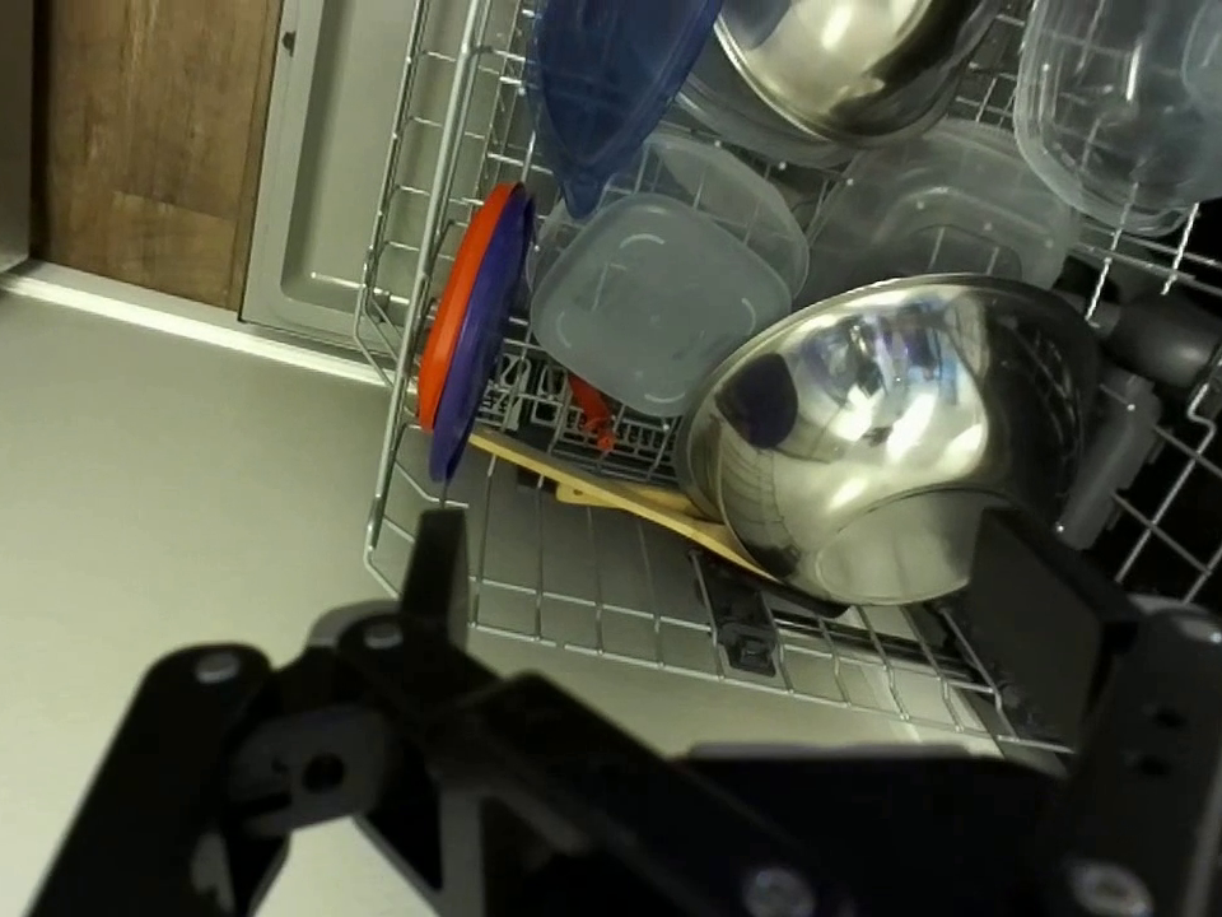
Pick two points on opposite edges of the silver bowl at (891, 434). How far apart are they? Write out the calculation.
Physical size: about 25.9 cm
Edges: (742, 545), (1069, 309)
Size in pixels = sqrt((1069 - 742)^2 + (545 - 309)^2) = 403 px
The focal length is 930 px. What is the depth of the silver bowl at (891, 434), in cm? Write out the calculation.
Distance = focal length * physical size / size in pixels = 930 * 25.9 / 403 = 59.8 cm
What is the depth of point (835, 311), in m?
0.586
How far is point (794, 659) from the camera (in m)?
0.733
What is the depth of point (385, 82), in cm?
94.6
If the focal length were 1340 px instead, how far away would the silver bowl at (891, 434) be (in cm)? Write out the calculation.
Distance = focal length * physical size / size in pixels = 1340 * 25.9 / 403 = 86.1 cm
